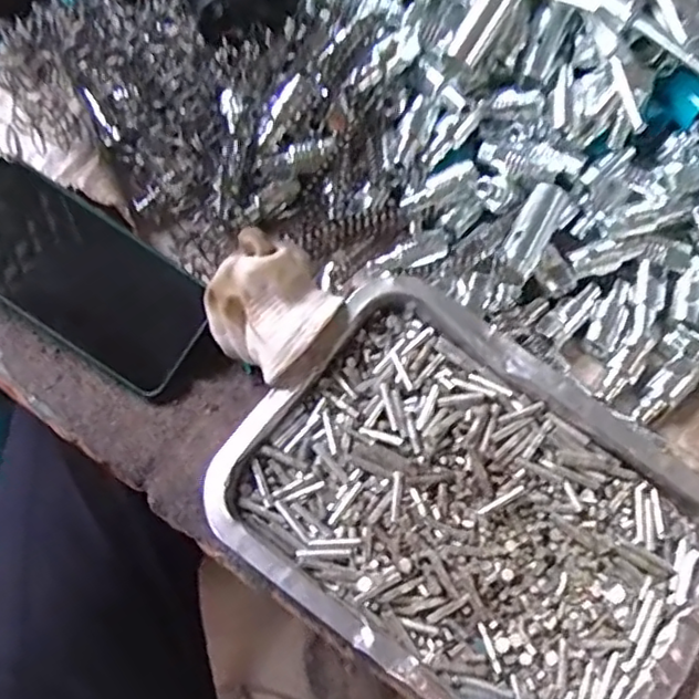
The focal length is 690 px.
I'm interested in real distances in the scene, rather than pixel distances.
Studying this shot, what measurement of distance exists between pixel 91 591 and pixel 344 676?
526mm

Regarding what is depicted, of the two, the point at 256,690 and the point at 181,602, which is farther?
the point at 256,690

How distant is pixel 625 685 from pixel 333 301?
255mm

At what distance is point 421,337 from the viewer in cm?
41.5

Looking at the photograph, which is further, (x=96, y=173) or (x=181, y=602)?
(x=181, y=602)

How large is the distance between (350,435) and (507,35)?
0.893 feet

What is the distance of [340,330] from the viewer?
0.407 metres

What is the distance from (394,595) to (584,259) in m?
0.234

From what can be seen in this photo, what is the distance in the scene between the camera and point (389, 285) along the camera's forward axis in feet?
1.344

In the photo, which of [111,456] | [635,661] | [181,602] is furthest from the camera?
[181,602]

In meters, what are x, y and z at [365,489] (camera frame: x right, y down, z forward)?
(0.009, 0.078, 0.387)

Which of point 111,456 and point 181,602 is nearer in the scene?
point 111,456

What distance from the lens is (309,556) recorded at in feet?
1.222

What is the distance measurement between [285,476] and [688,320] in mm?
265

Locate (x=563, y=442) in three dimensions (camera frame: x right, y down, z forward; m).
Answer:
(0.122, 0.053, 0.391)

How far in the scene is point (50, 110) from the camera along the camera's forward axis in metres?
0.424

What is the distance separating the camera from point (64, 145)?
1.426 ft

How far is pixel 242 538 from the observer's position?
36.9cm

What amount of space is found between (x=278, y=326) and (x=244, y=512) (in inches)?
4.09

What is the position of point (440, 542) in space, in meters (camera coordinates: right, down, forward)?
(0.050, 0.105, 0.378)

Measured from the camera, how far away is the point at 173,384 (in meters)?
0.418

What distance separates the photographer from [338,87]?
44.0 cm

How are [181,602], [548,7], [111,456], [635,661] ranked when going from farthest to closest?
[181,602], [548,7], [111,456], [635,661]
